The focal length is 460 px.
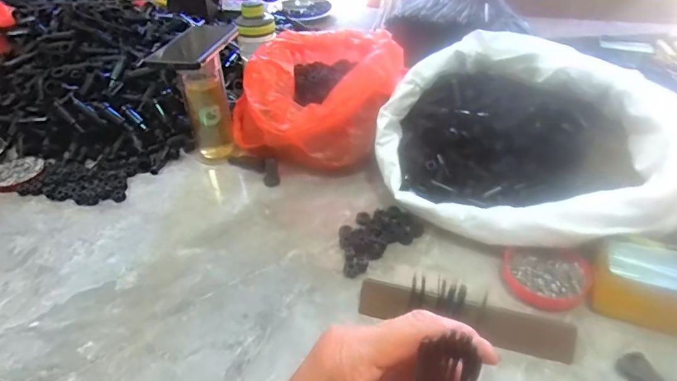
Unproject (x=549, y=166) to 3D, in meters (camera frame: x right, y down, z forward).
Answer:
(0.268, -0.031, 0.581)

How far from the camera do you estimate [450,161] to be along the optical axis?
63.8cm

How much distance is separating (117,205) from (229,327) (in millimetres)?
292

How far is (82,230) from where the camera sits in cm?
62.0

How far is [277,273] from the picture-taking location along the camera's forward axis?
554 mm

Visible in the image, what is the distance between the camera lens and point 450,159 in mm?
639

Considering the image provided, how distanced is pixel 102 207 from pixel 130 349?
26.8cm

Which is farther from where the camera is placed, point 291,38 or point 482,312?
point 291,38

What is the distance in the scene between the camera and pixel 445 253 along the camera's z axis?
57.3 centimetres

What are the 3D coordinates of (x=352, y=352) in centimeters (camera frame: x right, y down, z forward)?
(0.7, 7.9, 22.4)

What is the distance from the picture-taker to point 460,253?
57.1cm

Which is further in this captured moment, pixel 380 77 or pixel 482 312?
pixel 380 77

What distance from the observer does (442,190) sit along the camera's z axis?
614 millimetres

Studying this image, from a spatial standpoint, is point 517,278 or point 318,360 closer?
point 318,360

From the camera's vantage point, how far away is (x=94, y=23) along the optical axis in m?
0.948

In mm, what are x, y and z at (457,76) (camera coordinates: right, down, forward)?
(170, -164, 657)

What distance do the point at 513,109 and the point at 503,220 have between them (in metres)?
0.179

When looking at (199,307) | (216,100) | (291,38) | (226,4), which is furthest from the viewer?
(226,4)

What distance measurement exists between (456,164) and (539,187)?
111 millimetres

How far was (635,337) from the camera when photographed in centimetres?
46.8

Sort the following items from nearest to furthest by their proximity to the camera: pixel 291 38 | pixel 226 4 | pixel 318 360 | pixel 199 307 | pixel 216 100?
pixel 318 360, pixel 199 307, pixel 216 100, pixel 291 38, pixel 226 4

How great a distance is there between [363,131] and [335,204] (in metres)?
0.114

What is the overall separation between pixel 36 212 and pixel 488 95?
66.5 centimetres
